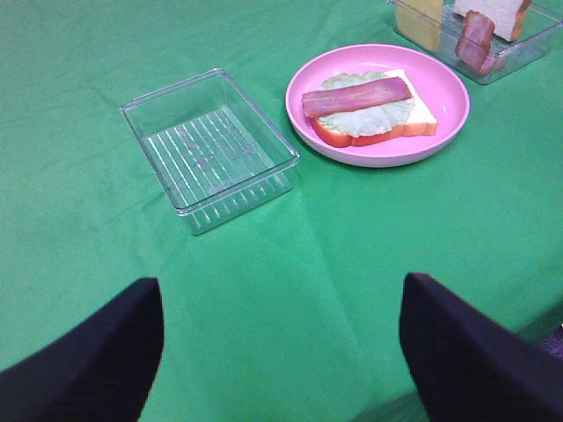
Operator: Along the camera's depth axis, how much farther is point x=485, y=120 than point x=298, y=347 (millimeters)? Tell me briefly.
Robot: 163 millimeters.
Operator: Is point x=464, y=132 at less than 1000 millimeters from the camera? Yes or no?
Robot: yes
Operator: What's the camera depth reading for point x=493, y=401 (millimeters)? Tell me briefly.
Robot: 75 millimeters from the camera.
